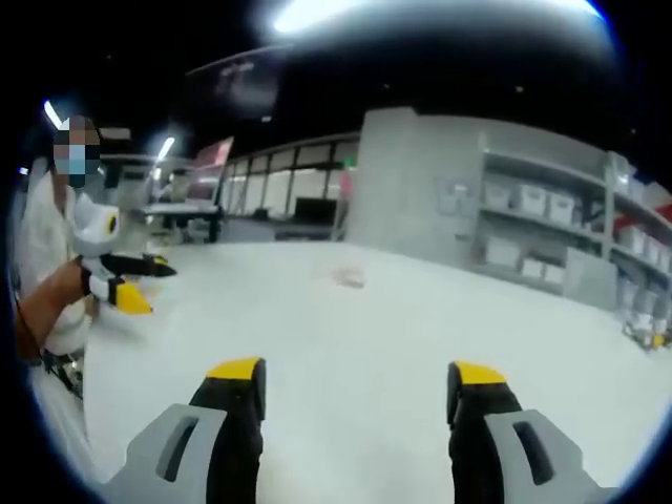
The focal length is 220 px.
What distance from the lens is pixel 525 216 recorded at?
5.003ft

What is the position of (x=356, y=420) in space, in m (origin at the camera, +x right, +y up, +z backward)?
(0.004, -0.124, -0.140)

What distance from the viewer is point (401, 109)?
2.510 metres

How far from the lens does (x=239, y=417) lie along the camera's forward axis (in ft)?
0.187

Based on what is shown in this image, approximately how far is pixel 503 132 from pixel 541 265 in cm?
172.9

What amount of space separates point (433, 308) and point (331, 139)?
4122 millimetres

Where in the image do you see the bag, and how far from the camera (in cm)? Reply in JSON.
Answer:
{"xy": [349, 277], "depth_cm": 50.5}

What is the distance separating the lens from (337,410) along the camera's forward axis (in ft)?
0.488

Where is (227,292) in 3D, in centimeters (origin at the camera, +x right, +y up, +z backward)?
(-20.9, -5.4, -33.3)

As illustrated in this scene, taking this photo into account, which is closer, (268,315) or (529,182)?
(268,315)

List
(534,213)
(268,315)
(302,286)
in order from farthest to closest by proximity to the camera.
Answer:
1. (534,213)
2. (302,286)
3. (268,315)

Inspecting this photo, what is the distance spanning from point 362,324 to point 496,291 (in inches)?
23.63

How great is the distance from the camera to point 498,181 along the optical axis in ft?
6.715

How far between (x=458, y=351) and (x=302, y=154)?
4.655 meters

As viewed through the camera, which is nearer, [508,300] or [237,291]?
[237,291]

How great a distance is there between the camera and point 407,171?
2.656 meters

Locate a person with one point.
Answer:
(47, 252)

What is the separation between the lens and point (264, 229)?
2.307 meters

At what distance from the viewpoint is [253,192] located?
4.724m
